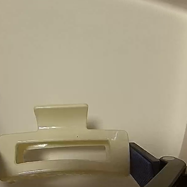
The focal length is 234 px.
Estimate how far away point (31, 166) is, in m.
0.122
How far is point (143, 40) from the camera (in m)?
0.216
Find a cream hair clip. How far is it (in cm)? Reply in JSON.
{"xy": [63, 149], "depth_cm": 13.5}
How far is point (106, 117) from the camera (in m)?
0.201
